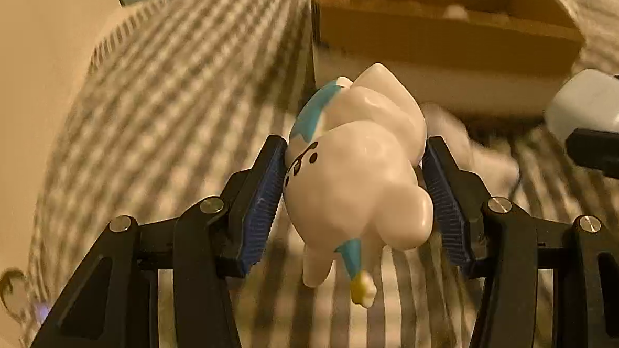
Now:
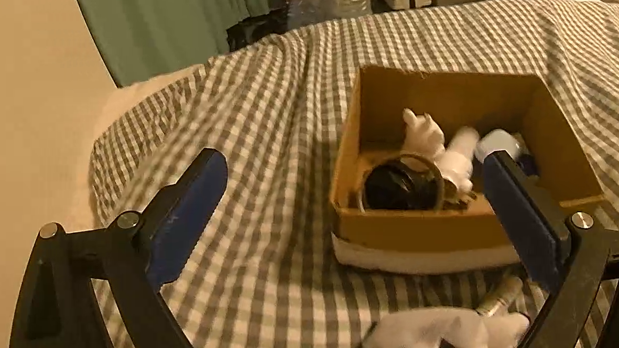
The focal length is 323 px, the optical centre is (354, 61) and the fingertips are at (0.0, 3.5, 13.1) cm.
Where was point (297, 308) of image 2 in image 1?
[267, 125]
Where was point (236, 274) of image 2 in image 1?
[213, 92]
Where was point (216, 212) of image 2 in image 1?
[205, 46]
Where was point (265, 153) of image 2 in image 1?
[258, 13]
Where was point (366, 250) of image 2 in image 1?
[344, 62]
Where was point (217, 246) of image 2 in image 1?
[199, 72]
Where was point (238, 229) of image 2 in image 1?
[223, 65]
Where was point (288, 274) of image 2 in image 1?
[264, 98]
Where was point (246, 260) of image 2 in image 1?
[226, 81]
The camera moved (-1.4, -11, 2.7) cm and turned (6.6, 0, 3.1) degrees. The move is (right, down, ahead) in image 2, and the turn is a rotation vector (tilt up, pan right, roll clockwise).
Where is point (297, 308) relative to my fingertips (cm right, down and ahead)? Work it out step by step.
Match in image 1: (267, 125)
Lens distortion: too large to triangulate
Estimated depth: about 18.5 cm
Right of the camera: about -4.2 cm
Down from the camera: about 18.3 cm
From the fingertips = (right, down, depth) - fingertips = (-4.2, 18.3, 18.5) - (0.0, 3.5, 13.1) = (-4.2, 14.8, 5.4) cm
Would closing now pinch that exact spot? no
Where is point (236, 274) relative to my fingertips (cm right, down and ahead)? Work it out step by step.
Match in image 1: (213, 92)
Lens distortion: too large to triangulate
Estimated depth: about 19.7 cm
Right of the camera: about -9.1 cm
Down from the camera: about 16.5 cm
From the fingertips = (right, down, depth) - fingertips = (-9.1, 16.5, 19.7) - (0.0, 3.5, 13.1) = (-9.1, 13.0, 6.6) cm
Would closing now pinch that exact spot? no
